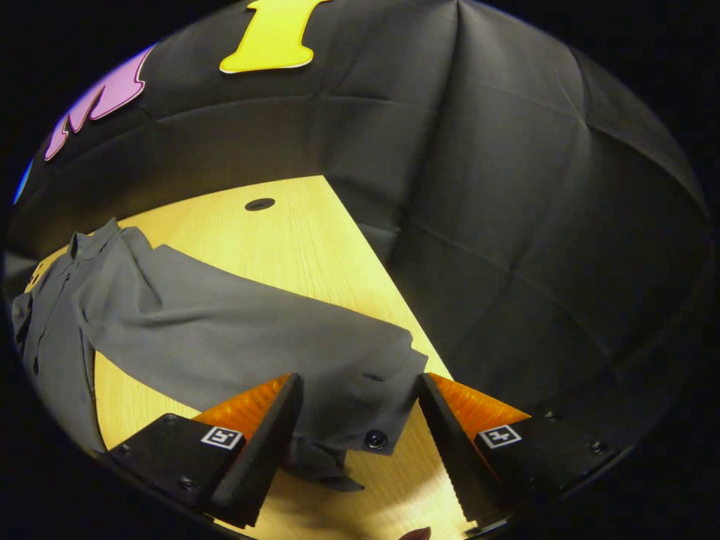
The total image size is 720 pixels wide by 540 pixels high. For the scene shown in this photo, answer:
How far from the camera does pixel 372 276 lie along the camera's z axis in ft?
0.838

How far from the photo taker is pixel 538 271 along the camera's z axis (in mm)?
337

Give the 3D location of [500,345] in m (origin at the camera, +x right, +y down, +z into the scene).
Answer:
(0.296, 0.177, 0.419)

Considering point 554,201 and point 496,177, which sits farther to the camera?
point 496,177

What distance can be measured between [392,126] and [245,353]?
539 millimetres

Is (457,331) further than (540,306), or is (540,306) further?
(457,331)

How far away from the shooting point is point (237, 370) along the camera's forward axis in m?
0.148

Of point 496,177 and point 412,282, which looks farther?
point 412,282

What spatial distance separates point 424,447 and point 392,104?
2.011 ft

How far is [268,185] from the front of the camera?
1.533ft

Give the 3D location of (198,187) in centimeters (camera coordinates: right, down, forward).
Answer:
(-36.5, -21.5, 42.6)

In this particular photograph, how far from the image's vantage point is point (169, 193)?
0.396m

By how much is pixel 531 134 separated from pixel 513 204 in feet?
0.512

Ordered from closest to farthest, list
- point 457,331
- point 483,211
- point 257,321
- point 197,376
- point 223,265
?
point 197,376
point 257,321
point 223,265
point 483,211
point 457,331

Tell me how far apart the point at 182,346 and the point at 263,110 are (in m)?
0.472

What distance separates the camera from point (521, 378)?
37.8 centimetres

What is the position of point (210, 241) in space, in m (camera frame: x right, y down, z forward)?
(-0.210, -0.046, 0.290)

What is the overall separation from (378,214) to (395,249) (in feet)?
0.360

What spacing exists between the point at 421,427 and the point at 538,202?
15.85 inches

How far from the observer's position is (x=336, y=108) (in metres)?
0.392

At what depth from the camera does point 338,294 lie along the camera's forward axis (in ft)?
0.756

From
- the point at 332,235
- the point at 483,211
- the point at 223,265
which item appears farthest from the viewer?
the point at 483,211

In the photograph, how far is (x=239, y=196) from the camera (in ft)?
1.380
